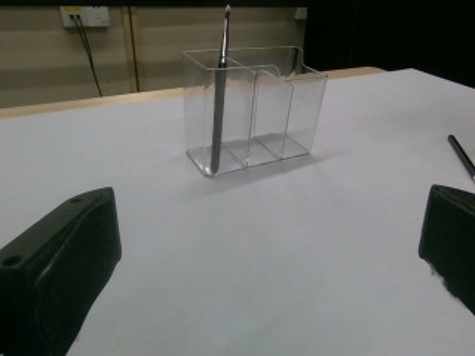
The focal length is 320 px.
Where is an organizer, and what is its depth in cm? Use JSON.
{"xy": [273, 86], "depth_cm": 27.9}
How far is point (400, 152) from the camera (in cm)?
37.0
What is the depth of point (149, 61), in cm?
149.1
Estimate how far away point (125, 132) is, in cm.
36.6
